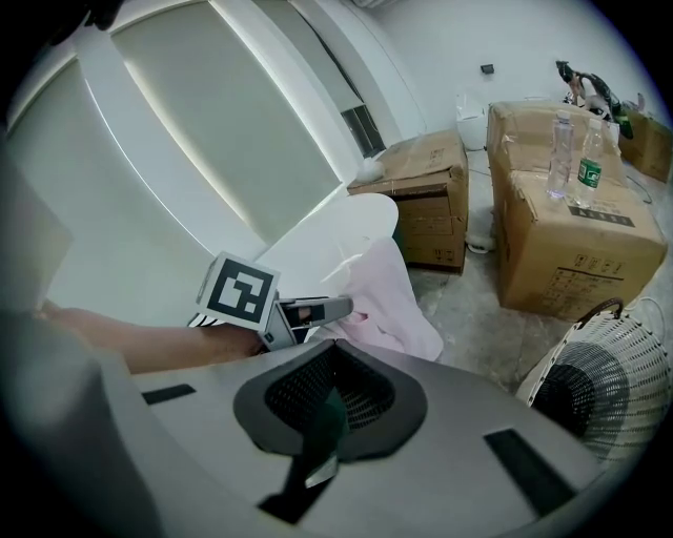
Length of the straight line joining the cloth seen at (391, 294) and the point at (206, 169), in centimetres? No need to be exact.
102 centimetres
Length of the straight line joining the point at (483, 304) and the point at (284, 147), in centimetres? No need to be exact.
137 centimetres
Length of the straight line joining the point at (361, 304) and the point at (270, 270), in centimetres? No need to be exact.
15 centimetres
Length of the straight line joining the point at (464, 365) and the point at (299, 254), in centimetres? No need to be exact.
85 centimetres
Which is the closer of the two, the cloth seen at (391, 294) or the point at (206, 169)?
The cloth seen at (391, 294)
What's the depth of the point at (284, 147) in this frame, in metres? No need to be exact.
0.85 metres
